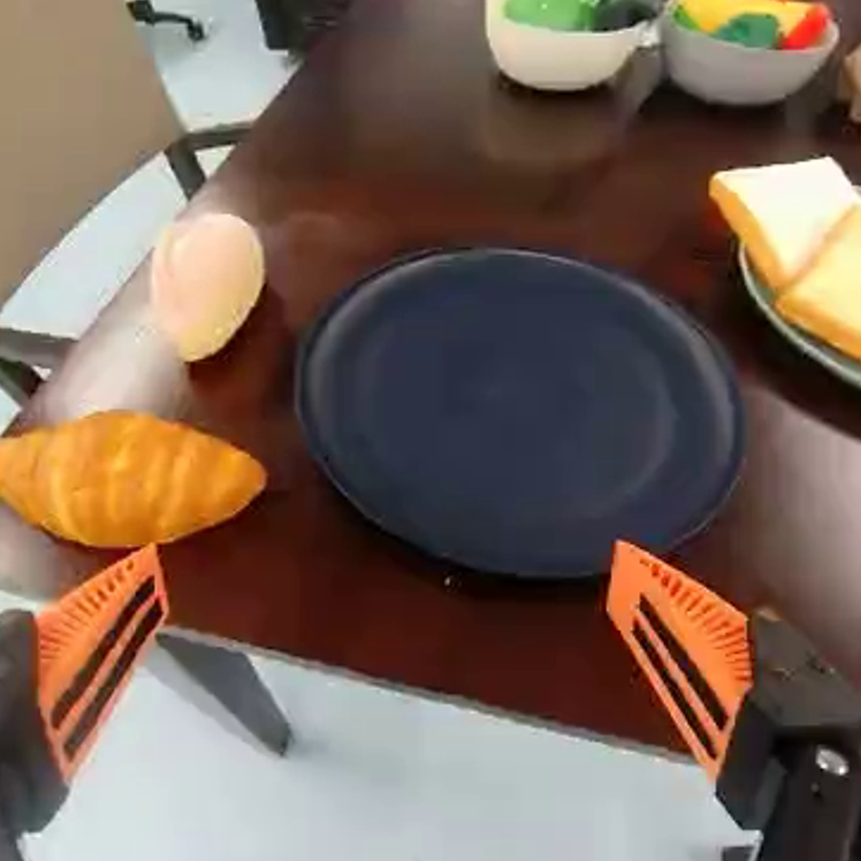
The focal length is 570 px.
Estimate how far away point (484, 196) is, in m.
0.47
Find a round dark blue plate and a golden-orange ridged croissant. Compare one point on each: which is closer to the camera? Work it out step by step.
Round dark blue plate: pixel (519, 410), depth ~ 33.3 cm
Golden-orange ridged croissant: pixel (108, 479), depth ~ 26.2 cm
Compare the depths: 26.2 < 33.3
Answer: golden-orange ridged croissant
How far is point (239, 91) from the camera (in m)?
2.40
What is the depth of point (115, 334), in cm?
37.9
